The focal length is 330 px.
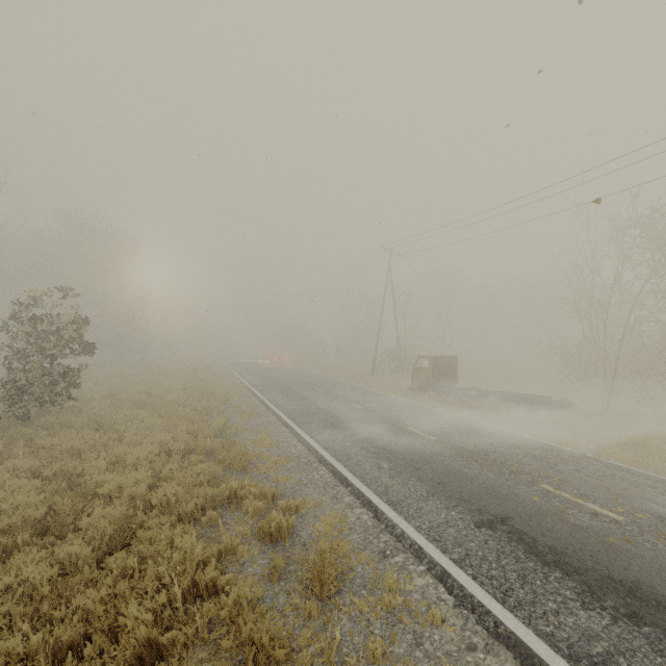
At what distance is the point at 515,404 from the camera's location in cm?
1645

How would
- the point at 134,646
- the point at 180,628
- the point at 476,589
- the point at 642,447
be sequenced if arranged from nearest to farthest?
the point at 134,646 → the point at 180,628 → the point at 476,589 → the point at 642,447

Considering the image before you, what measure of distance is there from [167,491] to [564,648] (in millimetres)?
6248

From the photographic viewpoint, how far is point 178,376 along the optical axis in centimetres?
2536

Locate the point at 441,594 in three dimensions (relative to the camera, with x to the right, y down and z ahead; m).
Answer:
(1.43, 3.44, 4.38)

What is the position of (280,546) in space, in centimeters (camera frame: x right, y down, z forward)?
(-85, 345, 537)

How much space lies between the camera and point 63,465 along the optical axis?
8086 mm

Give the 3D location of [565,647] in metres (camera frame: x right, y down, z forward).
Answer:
(2.45, 3.31, 3.50)

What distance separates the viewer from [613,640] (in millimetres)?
3561

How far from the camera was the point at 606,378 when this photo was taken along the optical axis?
15.4 metres

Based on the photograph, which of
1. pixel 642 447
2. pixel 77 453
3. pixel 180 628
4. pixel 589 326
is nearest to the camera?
pixel 180 628

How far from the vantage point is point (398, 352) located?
31656mm

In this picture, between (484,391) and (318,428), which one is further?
(484,391)

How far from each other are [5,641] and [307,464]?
6.00m

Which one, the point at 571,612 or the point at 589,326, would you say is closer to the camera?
the point at 571,612

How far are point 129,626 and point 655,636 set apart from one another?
559 centimetres

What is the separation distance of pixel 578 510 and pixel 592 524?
1.63 ft

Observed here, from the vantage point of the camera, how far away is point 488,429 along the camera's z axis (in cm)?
1223

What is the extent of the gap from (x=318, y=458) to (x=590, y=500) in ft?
19.9

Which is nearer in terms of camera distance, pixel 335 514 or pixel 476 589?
pixel 476 589

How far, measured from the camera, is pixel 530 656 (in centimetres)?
346

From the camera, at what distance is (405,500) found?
21.8 feet
